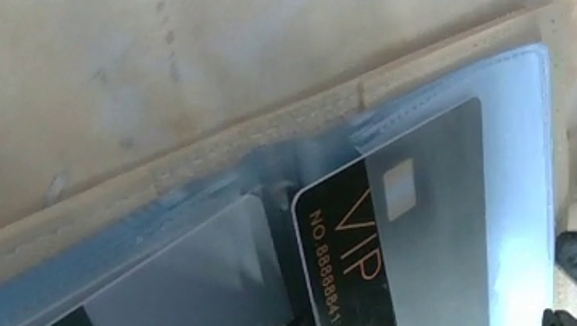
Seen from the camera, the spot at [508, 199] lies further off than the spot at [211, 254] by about 0.037 m.
